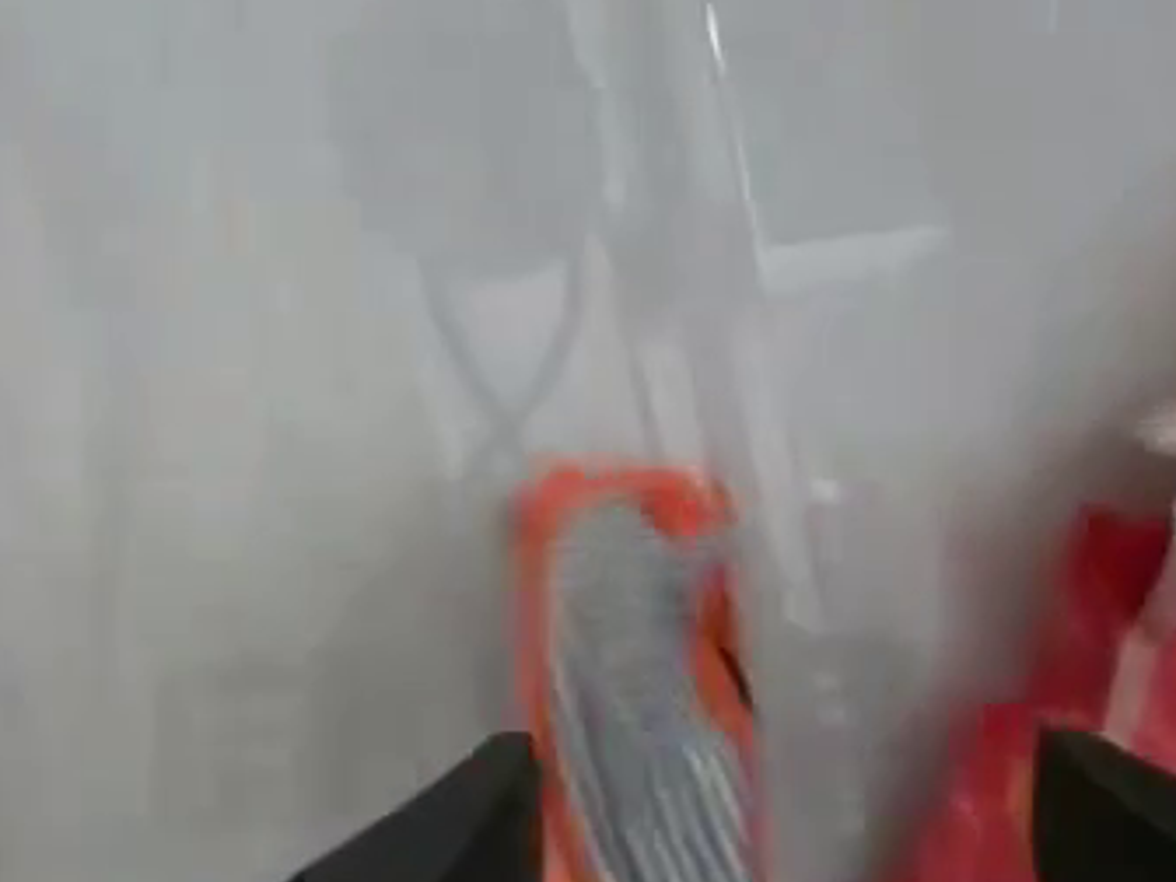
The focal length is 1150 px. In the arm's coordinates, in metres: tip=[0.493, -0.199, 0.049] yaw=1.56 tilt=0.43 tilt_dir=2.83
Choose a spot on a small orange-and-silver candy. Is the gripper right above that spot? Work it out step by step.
Small orange-and-silver candy: at (642, 799)
Going straight down, the gripper lands at: (747, 769)
Offset right in the picture: about -0.013 m
Offset up in the picture: about -0.003 m
Picture right, in the arm's axes = (cos(yaw), sin(yaw)) = (cos(1.56), sin(1.56)) = (0.011, 1.000)
Picture up, in the arm's axes = (-sin(yaw), cos(yaw)) = (-1.000, 0.011)
Move = offset right * picture right + offset up * picture up = -0.013 * (0.011, 1.000) + (-0.003) * (-1.000, 0.011) = (0.003, -0.013) m
Target = tip + move = (0.493, -0.199) + (0.003, -0.013) = (0.496, -0.212) m
Distance to move = sqrt(0.003^2 + (-0.013)^2) = 0.013 m
Lined up (within 0.02 m)? 0.013 < 0.02, so yes
